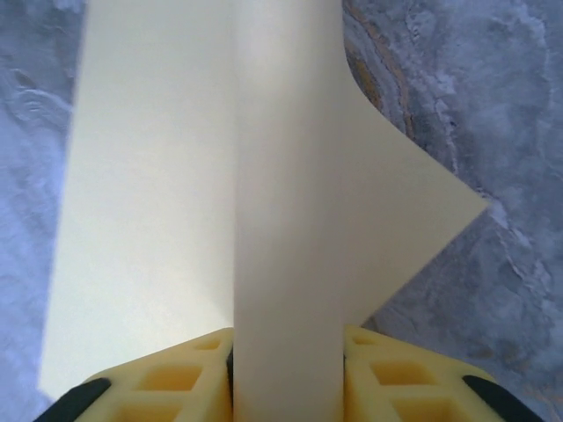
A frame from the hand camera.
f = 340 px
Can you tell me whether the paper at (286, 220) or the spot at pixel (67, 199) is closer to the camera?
Of the two, the paper at (286, 220) and the spot at pixel (67, 199), the one nearest the camera is the paper at (286, 220).
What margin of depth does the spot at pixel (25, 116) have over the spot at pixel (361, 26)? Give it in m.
From the viewpoint, the spot at pixel (25, 116) is farther than the spot at pixel (361, 26) by approximately 0.051 m.
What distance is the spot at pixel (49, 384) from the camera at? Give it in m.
In camera coordinates, the spot at pixel (49, 384) has a depth of 0.159 m.
